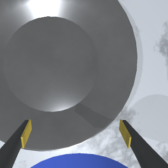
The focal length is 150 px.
need distance the plate located at column 43, row 67 to the point at column 7, row 100 The segment joining the plate located at column 43, row 67 and the point at column 7, row 100 has a length of 5.8 cm.
Depth to the plate located at column 43, row 67, please. The range from the camera to the plate located at column 43, row 67 is 18.5 cm.
Distance between the point at column 75, row 89 and the point at column 94, row 36 please The vector from the point at column 75, row 89 to the point at column 94, row 36 has a length of 7.2 cm.
Quick one: how much further out is the point at column 164, row 108 than the point at column 94, row 36? Behind the point at column 94, row 36, at a greater camera distance, sits the point at column 164, row 108, by 6.9 cm.
is the point at column 75, row 89 further away than 9 cm from cam yes
Depth reading at the point at column 73, row 131? In camera coordinates, the point at column 73, row 131 has a depth of 20.2 cm.
Guess how far the point at column 55, row 32 is from the lens. Measured from the camera, the point at column 55, row 32 is 18.1 cm away.
